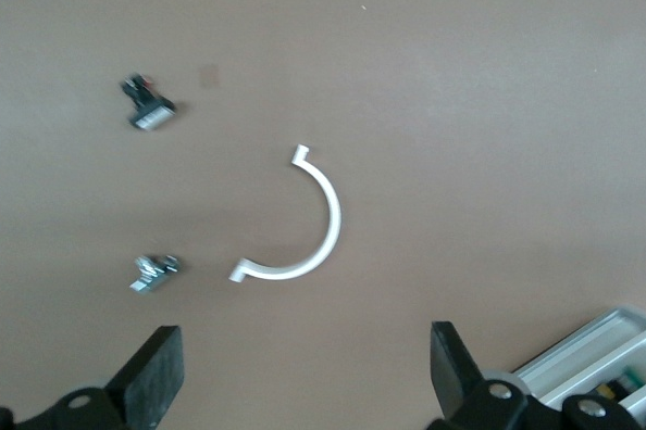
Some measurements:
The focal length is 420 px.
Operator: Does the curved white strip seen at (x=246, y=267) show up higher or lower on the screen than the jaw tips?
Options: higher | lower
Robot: higher
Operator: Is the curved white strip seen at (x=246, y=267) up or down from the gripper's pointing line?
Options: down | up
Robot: down
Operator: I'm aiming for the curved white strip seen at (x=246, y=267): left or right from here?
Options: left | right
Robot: left
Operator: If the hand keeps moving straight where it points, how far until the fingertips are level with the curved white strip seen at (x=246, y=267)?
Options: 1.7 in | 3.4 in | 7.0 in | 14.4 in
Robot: 14.4 in
